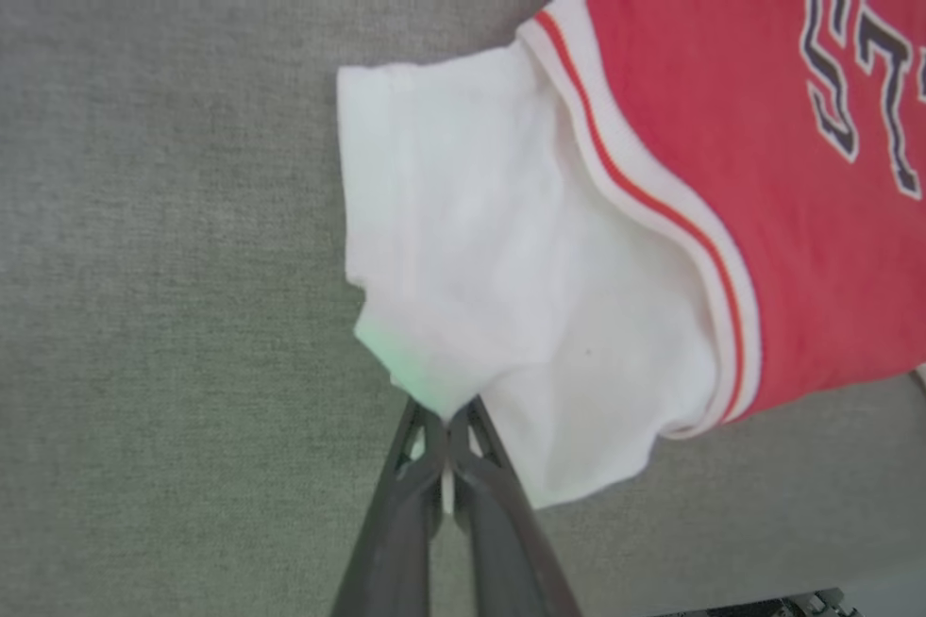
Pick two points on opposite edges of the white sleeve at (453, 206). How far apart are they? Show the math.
Actual size ≈ 13.3 cm
Opposite edges: (346, 68), (647, 458)
Size in pixels = sqrt((647 - 346)^2 + (458 - 68)^2) = 493 px
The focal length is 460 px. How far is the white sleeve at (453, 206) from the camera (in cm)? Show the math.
Distance = focal length * actual size / size in pixels = 460 * 13.3 / 493 = 12.4 cm
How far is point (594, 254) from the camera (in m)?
0.13
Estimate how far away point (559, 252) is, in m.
0.13
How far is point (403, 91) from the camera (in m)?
0.12
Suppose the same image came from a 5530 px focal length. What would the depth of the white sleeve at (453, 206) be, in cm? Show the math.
Distance = focal length * actual size / size in pixels = 5530 * 13.3 / 493 = 149.2 cm
